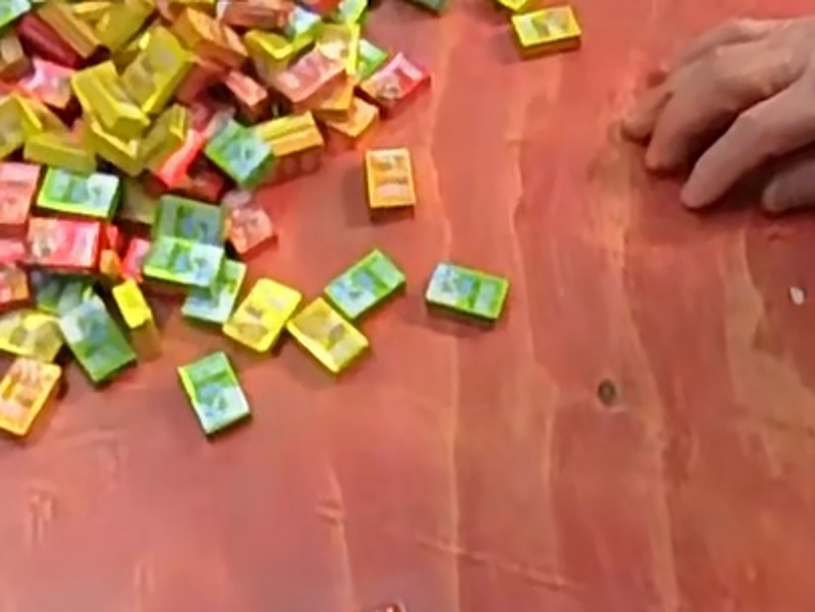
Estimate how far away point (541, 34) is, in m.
0.486
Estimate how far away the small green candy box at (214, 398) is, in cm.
39.9
